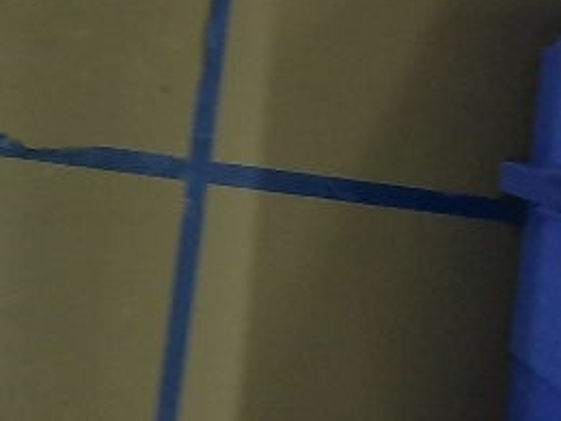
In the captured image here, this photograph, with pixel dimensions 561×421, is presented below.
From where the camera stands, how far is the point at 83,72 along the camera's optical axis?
41.7 cm

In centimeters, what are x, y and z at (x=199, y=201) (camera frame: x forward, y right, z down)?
(43.2, -3.5, -0.4)

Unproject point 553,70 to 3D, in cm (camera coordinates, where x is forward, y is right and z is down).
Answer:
(42.6, 11.5, -6.0)

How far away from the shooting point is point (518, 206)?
45.0 cm

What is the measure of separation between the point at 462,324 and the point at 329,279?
64 millimetres

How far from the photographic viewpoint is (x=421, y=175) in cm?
44.3

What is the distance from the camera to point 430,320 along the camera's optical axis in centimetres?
45.3

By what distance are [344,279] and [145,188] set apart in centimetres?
9.6

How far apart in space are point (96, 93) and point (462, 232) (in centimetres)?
17.2

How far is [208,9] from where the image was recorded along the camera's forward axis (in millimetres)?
420

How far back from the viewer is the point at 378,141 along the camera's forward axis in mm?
438

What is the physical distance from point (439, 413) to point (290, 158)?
13.4 cm

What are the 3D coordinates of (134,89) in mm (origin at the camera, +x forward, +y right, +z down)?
(421, -62, -52)

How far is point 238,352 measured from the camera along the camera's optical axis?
444 mm

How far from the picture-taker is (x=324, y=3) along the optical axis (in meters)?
0.43

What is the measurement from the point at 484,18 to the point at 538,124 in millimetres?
52

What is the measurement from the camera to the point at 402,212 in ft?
1.46

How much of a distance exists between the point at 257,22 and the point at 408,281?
13.2 centimetres
